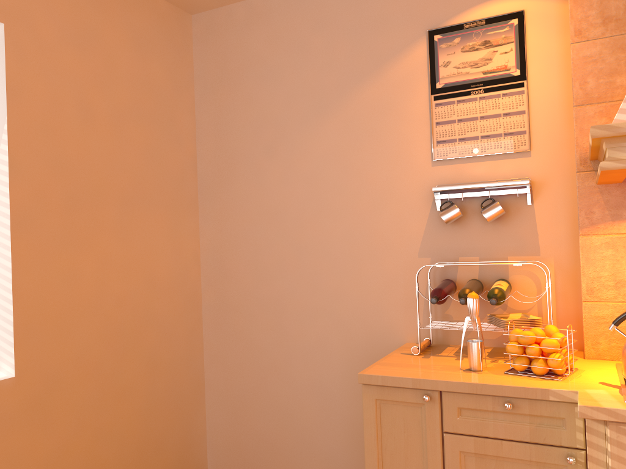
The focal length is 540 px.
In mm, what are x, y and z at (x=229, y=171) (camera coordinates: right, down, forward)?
(-462, -351, 3003)

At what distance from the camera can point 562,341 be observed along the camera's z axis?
1.86 metres

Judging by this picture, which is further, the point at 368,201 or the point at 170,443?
the point at 170,443

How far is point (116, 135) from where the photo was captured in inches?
101

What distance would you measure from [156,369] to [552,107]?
2219 millimetres

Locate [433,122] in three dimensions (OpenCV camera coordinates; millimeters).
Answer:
(552, -516, 2492)

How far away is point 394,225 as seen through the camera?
8.46 feet

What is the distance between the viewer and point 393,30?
102 inches

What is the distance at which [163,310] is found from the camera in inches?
111

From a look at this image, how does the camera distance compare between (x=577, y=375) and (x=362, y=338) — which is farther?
(x=362, y=338)

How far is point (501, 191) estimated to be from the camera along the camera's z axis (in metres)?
2.33

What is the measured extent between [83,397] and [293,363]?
1.02 m

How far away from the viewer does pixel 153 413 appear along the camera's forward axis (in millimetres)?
2717

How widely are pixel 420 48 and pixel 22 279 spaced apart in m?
1.98

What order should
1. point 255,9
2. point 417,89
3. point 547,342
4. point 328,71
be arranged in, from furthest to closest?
point 255,9 → point 328,71 → point 417,89 → point 547,342

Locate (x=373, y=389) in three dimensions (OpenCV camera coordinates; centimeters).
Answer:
(22, 57, 200)

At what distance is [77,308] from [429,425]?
1529mm

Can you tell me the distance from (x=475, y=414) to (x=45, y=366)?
1.67 metres

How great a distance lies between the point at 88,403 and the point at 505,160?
210cm

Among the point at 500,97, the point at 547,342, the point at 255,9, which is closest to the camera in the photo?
the point at 547,342

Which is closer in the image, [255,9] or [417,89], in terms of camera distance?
[417,89]

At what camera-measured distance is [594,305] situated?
2.07 m

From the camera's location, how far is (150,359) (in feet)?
8.89
